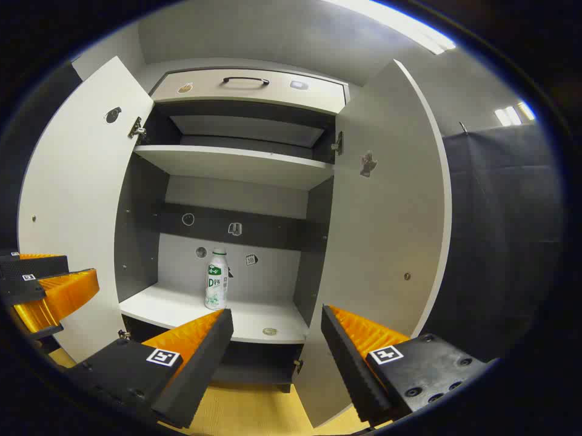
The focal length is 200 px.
Operator: How far is the bottle at pixel (x=216, y=279) from where the picture was taken? Report lengths in cm.
Robot: 44.5 cm
Operator: How far from the camera would you say the spot at pixel (x=291, y=91) is? Report lengths in cm.
Robot: 38.1 cm
Operator: Can you tell how far the spot at pixel (x=336, y=152) is from the camera? Report lengths in cm.
Robot: 39.1 cm
Operator: Can you tell how far the spot at pixel (x=183, y=206) is from the camera? Report lengths in cm.
Robot: 55.9 cm
Operator: Which one is closer up, the spot at pixel (x=304, y=138) or the spot at pixel (x=147, y=321)?
Robot: the spot at pixel (x=147, y=321)
